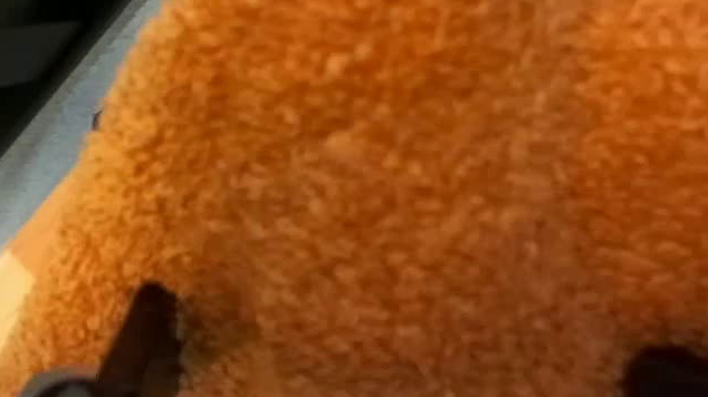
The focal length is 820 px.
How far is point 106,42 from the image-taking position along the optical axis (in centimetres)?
79.5

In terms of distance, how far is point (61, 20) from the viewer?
70.7cm

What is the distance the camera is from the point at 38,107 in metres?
0.808

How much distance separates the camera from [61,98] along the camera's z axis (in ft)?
2.699
